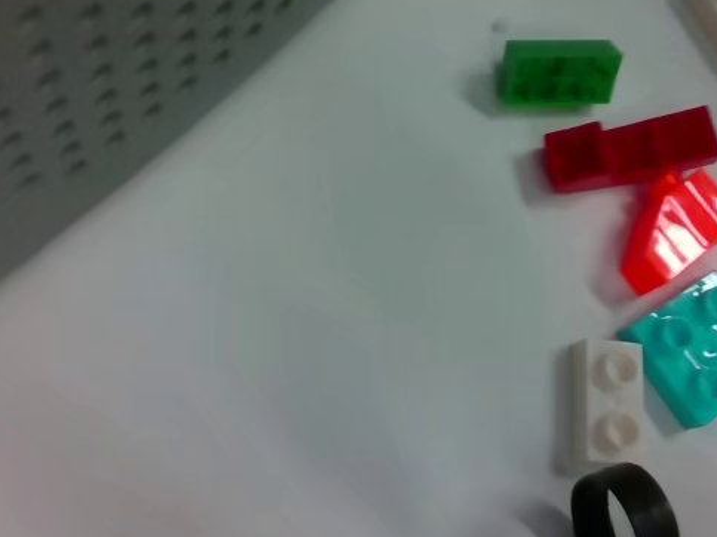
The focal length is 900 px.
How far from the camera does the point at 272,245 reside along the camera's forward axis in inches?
9.39

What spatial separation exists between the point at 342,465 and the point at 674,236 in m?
0.109

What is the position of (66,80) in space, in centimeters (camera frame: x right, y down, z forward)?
(-5.1, -3.3, 15.9)

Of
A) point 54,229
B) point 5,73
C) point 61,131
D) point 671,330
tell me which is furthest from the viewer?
point 671,330

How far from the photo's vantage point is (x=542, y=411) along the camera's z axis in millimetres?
239

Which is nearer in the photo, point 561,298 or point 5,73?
point 5,73

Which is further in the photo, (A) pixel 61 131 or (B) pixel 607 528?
(B) pixel 607 528

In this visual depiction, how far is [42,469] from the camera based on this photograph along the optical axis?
0.705 ft

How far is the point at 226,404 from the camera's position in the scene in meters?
0.226

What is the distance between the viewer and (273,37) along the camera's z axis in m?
0.224

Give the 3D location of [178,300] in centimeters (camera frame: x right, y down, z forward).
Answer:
(-4.6, 0.8, 23.1)

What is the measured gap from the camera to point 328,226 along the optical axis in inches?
9.55

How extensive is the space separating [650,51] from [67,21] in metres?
0.191

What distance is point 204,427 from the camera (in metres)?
0.223

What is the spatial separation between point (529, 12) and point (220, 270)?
0.123m

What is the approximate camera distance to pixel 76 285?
0.227 metres

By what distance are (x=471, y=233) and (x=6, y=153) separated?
12.8cm

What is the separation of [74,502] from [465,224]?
122mm

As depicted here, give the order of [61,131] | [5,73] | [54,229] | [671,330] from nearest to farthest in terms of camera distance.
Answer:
1. [5,73]
2. [61,131]
3. [54,229]
4. [671,330]

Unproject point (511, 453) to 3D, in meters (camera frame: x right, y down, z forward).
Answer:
(0.039, 0.048, 0.235)

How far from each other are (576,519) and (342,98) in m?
0.127

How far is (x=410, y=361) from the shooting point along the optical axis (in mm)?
237
